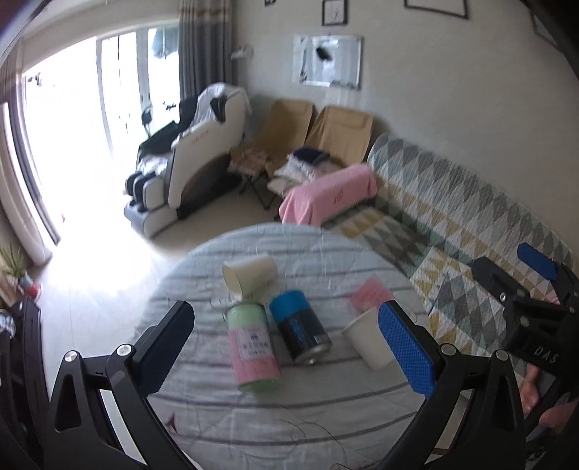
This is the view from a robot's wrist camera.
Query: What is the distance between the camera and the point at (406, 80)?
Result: That's 99 centimeters.
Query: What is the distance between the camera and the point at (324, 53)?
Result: That's 128 centimeters.
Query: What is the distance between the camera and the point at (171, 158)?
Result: That's 141 centimeters.
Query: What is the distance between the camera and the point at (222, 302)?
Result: That's 40 centimeters.
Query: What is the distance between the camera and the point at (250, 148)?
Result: That's 202 centimeters.
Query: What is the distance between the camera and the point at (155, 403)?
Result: That's 23 centimeters.
